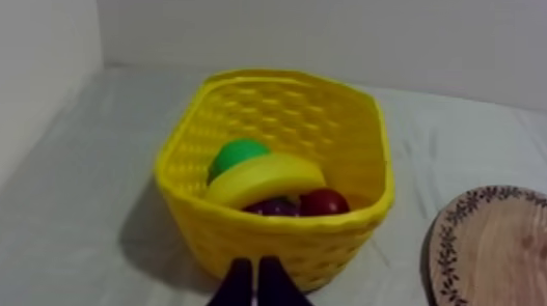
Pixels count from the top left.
- How far is the banana at (263, 181) away from the surface at (29, 184), in meters?
- approx. 0.289 meters
- Camera-to-banana at (263, 181) range, in meters?
- approx. 0.341 meters
- Depth ordering question: the small red fruit at (324, 202) in front of the yellow basket at (311, 126) relative to the camera? Return a boolean.
- true
- If I'm looking through this camera, how far away is the surface at (315, 68), in meters?
- approx. 0.664 meters
- Find out if the surface at (29, 184) is farther than 1 meter from the camera
Return a boolean.
- false
- How far does the camera sit from the surface at (348, 137), in meters?
- approx. 0.421 meters
- Is the surface at (192, 235) or is the surface at (321, 133) the farther one from the camera?
- the surface at (321, 133)
